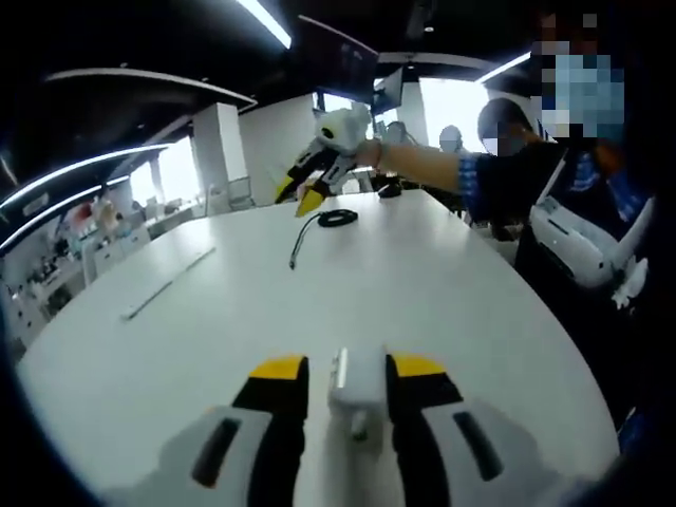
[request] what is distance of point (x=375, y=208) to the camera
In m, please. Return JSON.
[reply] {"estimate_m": 0.610}
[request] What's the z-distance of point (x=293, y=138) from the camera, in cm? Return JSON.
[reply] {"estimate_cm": 461.9}
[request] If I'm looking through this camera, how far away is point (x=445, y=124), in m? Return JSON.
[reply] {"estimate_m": 3.839}
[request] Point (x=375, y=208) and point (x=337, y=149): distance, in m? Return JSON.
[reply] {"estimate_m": 0.294}
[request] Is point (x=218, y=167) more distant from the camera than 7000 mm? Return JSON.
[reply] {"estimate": false}
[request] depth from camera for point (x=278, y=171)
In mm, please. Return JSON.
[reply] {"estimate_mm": 2704}
